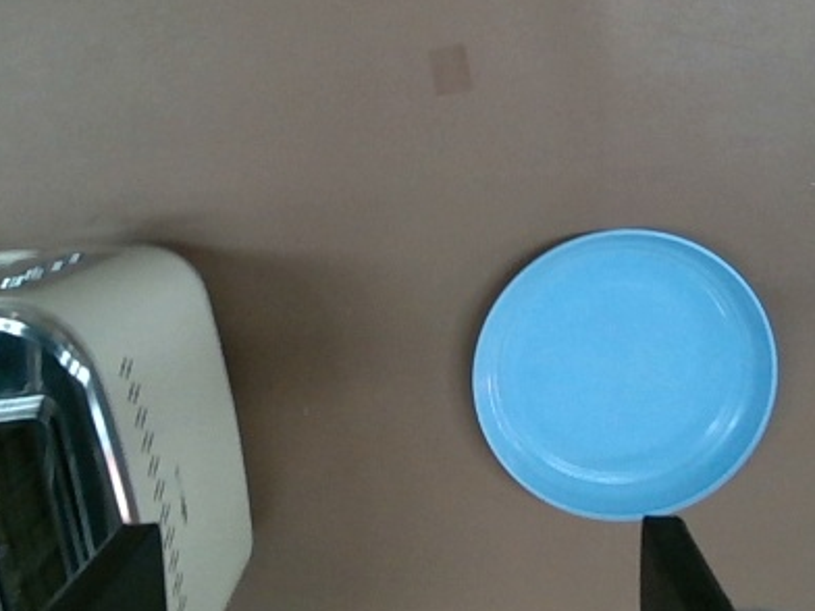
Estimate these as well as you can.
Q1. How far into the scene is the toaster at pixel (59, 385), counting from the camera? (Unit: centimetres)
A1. 36.0 cm.

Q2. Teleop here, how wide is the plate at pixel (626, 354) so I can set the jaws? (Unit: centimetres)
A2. 19.9 cm.

